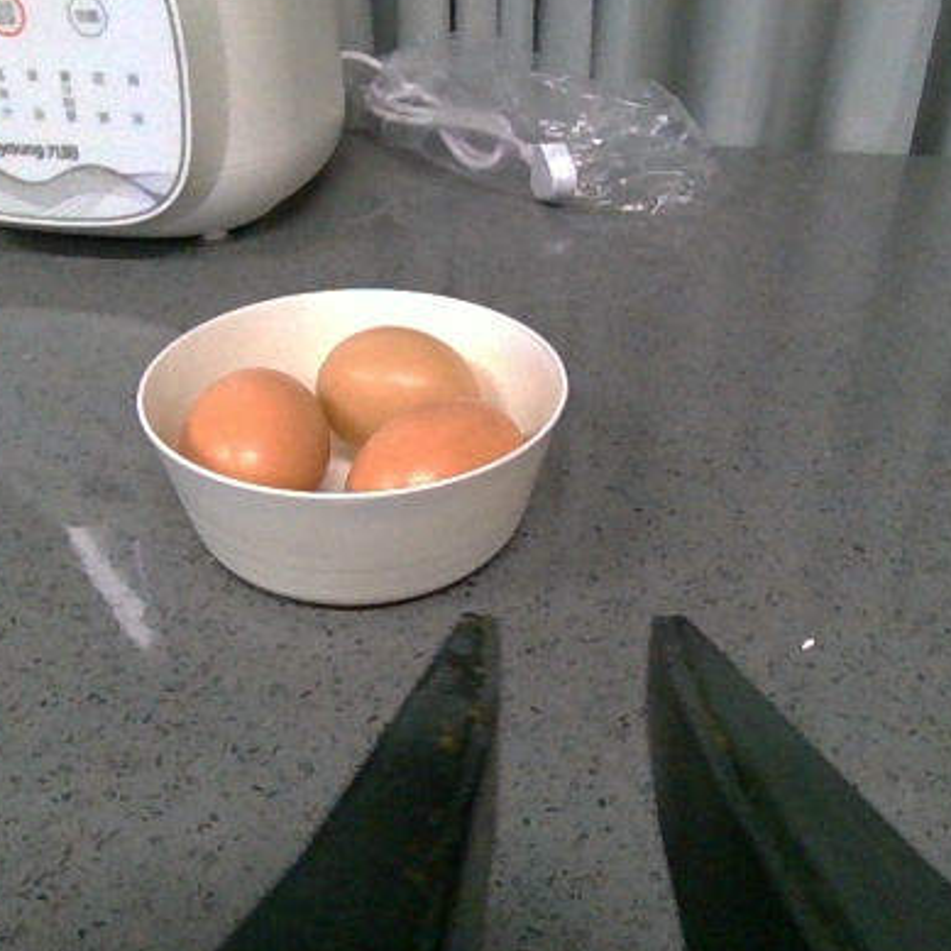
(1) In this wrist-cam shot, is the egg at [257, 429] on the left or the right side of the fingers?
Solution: Left, judging by the image.
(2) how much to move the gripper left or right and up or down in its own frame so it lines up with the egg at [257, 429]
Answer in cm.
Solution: Move the gripper 6.6 cm to the left and 6.2 cm down.
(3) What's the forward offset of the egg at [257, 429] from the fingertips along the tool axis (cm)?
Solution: Estimated 14.9 cm.
